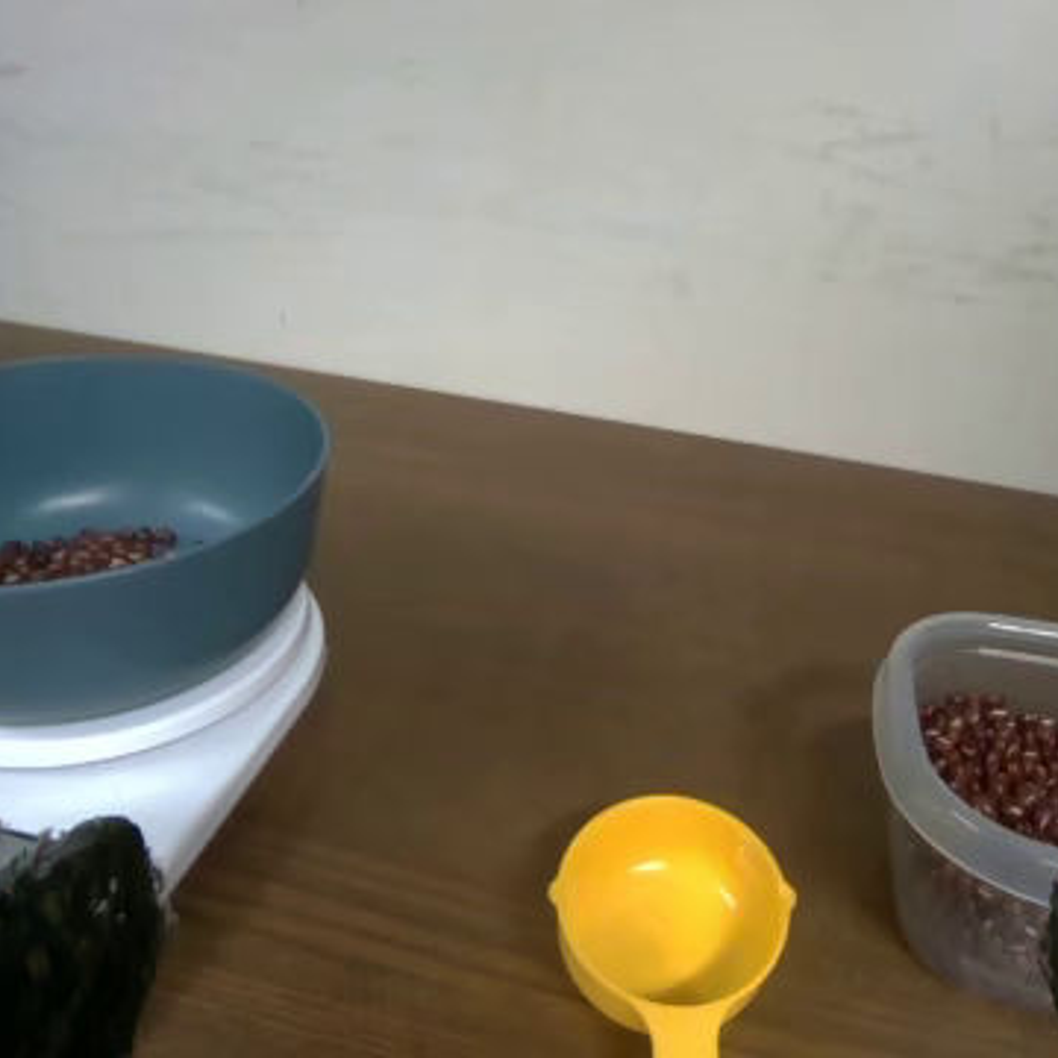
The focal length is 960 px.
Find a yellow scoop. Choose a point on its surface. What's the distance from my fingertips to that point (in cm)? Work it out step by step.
Where the fingertips would meet: pixel (615, 877), depth ≈ 9.5 cm
Yellow scoop: pixel (674, 897), depth ≈ 29.8 cm
Forward = object depth - fingertip depth = 29.8 - 9.5 = 20.3 cm
Right of the fingertips ≈ 1.8 cm
Down from the fingertips ≈ 8.1 cm
Distance = √(forward² + right² + down²) = √(20.3² + 1.8² + 8.1²) = 21.9 cm
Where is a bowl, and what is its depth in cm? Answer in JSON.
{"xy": [33, 451], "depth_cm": 36.7}
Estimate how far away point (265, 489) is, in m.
0.372
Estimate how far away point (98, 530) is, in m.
0.377
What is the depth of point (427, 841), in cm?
31.4
